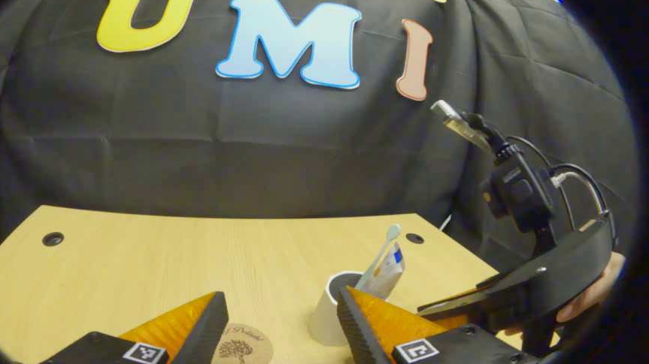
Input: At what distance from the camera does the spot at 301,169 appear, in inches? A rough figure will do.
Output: Approximately 28 inches
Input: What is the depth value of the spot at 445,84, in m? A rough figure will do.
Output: Approximately 0.79 metres
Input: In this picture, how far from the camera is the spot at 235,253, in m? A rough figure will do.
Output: Approximately 0.44 metres
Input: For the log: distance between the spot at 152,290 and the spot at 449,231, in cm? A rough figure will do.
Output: Approximately 113 centimetres
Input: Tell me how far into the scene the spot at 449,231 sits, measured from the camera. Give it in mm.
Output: Approximately 1006 millimetres
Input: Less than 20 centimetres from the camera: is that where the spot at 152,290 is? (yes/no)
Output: No
